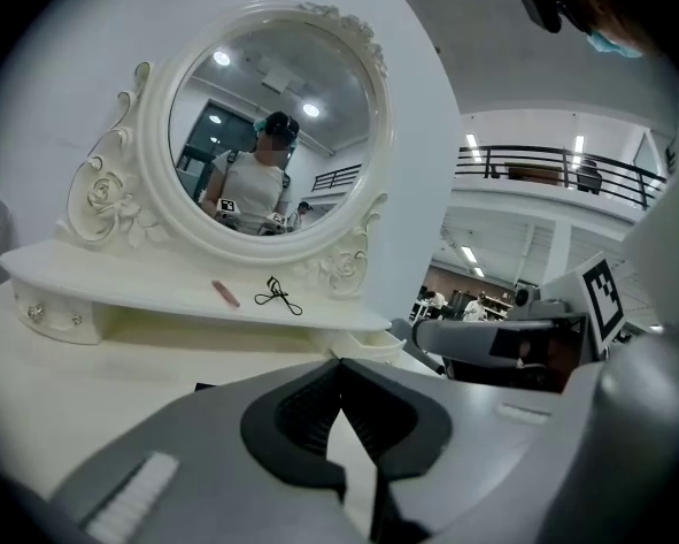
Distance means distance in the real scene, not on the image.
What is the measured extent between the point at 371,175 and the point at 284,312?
395 mm

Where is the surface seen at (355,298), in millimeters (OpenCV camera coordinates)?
(47, 78, 505)

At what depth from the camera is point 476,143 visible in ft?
7.664

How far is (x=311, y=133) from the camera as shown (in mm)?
350

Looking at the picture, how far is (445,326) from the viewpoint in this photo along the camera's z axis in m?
0.106

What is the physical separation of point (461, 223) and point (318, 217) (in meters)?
3.924

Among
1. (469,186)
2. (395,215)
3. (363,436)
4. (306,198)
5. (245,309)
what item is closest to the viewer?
(363,436)

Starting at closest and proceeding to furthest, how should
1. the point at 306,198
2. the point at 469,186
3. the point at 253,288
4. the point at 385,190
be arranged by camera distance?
the point at 253,288 < the point at 306,198 < the point at 385,190 < the point at 469,186

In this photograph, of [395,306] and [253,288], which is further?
[395,306]

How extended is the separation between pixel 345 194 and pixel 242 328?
38.7cm

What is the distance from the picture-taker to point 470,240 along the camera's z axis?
344.2 cm

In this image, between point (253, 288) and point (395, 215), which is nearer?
point (253, 288)

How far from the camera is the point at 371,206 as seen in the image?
440mm

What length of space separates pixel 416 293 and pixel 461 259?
164.03 inches

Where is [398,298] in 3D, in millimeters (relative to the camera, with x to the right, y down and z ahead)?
(248, 112, 706)

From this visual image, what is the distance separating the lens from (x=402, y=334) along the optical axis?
29.56 inches

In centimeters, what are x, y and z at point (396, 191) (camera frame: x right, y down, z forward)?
(18.3, -25.9, 51.2)

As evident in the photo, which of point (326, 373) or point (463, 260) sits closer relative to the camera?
point (326, 373)

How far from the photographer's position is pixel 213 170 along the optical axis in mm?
260

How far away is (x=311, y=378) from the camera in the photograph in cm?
7.6

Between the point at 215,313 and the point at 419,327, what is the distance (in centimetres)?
23.6

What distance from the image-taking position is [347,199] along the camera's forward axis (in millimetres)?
411

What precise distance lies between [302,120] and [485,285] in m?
5.638
